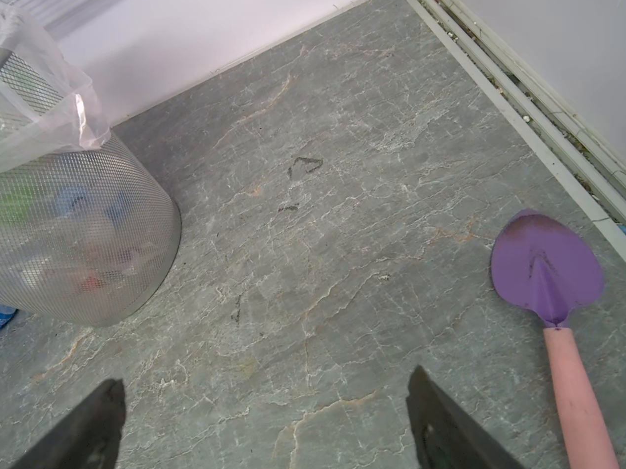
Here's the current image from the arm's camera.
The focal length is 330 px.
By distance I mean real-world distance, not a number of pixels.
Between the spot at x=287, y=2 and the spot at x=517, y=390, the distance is 63.4 cm.
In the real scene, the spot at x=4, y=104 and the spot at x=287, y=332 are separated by 31.1 cm, point to point.
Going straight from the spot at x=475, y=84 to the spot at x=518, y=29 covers 11.5 cm.
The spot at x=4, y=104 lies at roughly 21.4 cm from the camera.
